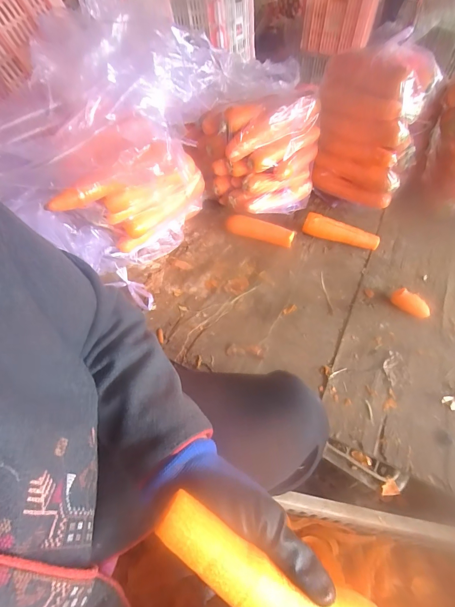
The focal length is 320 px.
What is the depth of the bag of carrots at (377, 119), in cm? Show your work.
Edge pixels: (406, 28), (345, 201)
Physical size: about 42.7 cm
Apparent size = sqrt((406 - 345)^2 + (201 - 28)^2) = 183 px
Depth = focal length * physical size / apparent size = 320 * 42.7 / 183 = 74.7 cm
